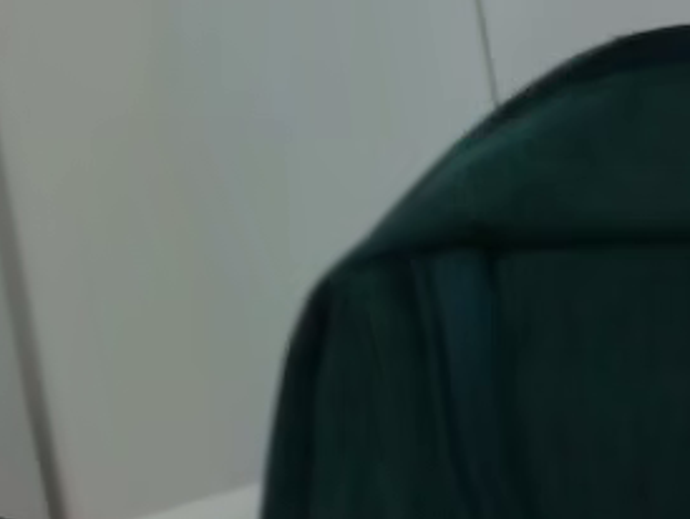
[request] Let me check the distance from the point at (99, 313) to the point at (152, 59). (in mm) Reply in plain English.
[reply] Between the point at (99, 313) and the point at (152, 59), the distance is 272mm.
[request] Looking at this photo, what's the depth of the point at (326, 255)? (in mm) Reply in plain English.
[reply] The point at (326, 255) appears at a camera distance of 934mm.
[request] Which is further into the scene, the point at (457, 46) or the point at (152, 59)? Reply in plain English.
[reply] Given the point at (457, 46) and the point at (152, 59), the farther one from the lens is the point at (152, 59).
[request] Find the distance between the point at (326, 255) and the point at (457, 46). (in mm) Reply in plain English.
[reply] The straight-line distance between the point at (326, 255) and the point at (457, 46) is 193mm.
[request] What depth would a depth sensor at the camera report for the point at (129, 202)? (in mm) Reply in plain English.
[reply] The camera is separated from the point at (129, 202) by 1162mm.
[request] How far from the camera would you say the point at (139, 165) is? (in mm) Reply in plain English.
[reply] Along the camera's viewing axis, the point at (139, 165) is 1130mm out.
